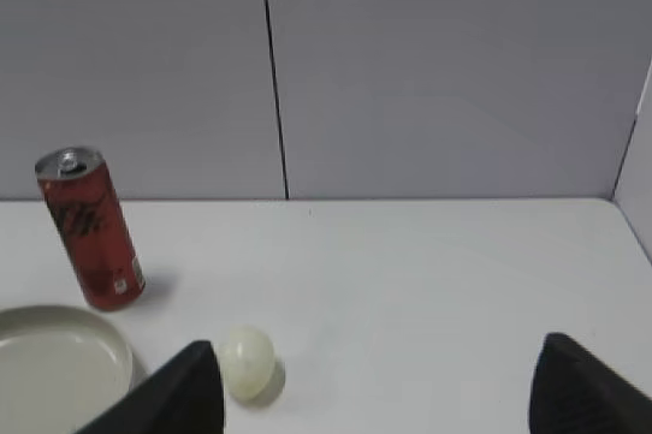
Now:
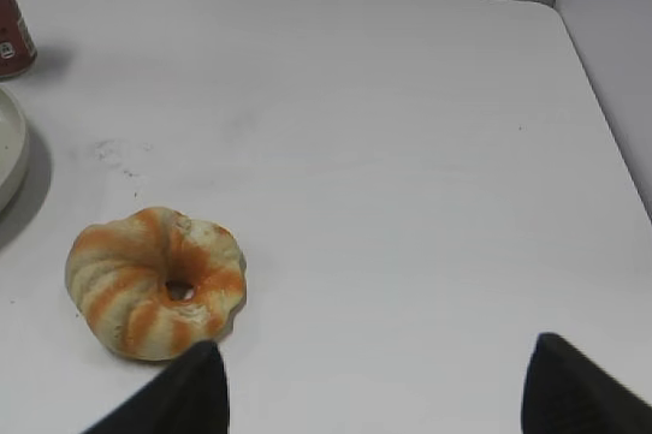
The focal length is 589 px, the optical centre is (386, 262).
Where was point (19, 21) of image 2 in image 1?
[134, 259]
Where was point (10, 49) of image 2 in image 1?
[123, 285]
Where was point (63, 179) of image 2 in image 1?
hidden
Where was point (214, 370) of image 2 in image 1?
on the gripper
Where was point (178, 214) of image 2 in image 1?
out of view
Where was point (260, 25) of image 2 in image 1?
[342, 243]
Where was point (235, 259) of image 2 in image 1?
out of view
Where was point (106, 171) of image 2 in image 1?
hidden
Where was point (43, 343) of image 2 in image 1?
out of view
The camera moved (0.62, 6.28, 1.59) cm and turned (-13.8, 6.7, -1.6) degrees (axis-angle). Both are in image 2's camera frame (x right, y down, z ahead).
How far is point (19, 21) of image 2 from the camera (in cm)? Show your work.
Same point in image 1: (134, 259)
Lens distortion: small
Corrected for the turn = (134, 259) rotated by (13.8, -6.7, 1.6) degrees = (39, 100)
Shift in y = 100 − 21 = 79 px
Pixels from centre = 100 − 262 = -162 px
Depth = (focal length × move down − pixels from centre × move ahead) / shift = (589 × 6.28 − (-162) × 1.59) / 79 = (3698.92 − (-257.58)) / 79 = 3956.5 / 79 = 50.1 cm
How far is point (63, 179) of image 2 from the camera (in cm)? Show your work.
Same point in image 1: hidden, so can't triangulate
Estimated depth ≈ 46.1 cm
